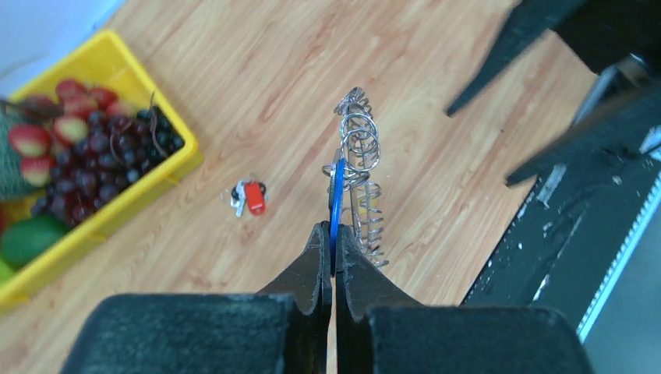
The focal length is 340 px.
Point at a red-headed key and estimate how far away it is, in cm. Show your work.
Location: (256, 202)
Endpoints: (252, 181), (257, 215)
Apparent span = √((257 − 252)² + (215 − 181)²) = 34 px
Actual span ≈ 4.7 cm
Distance = focal length × actual span / apparent span = 340 × 4.7 / 34 = 47.0 cm
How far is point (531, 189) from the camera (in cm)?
43.4
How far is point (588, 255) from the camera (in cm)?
40.2
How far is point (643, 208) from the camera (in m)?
0.409
